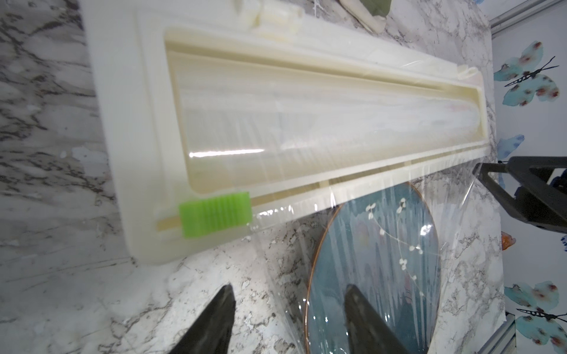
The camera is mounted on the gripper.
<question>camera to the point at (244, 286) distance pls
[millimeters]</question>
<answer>roughly 153 millimeters</answer>
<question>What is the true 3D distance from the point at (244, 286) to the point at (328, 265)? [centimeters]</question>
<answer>roughly 7.5 centimeters</answer>
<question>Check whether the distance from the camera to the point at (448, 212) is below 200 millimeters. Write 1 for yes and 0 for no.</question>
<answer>0</answer>
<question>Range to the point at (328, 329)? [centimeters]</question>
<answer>roughly 18.3 centimeters</answer>
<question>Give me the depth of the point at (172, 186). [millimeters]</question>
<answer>roughly 65 millimeters</answer>
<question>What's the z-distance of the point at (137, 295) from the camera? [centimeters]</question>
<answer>roughly 11.9 centimeters</answer>
